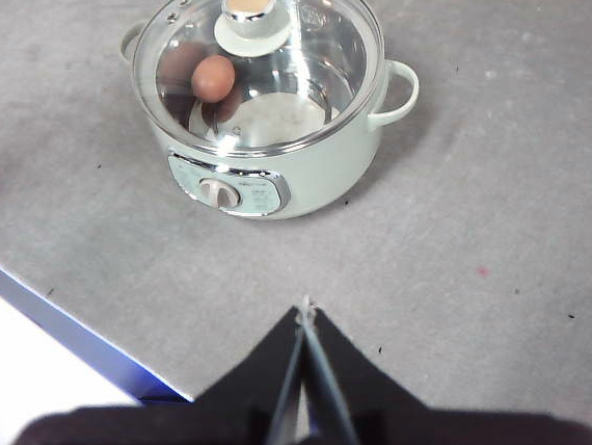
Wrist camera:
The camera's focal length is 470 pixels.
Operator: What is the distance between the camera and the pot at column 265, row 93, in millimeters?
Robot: 551 mm
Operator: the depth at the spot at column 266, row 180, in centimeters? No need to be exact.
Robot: 41 cm
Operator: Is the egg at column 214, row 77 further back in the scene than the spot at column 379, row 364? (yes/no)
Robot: yes
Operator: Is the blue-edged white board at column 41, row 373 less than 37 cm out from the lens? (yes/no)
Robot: no
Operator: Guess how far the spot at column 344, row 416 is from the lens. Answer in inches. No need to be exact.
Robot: 3 in
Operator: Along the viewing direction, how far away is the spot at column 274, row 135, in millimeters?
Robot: 521 mm
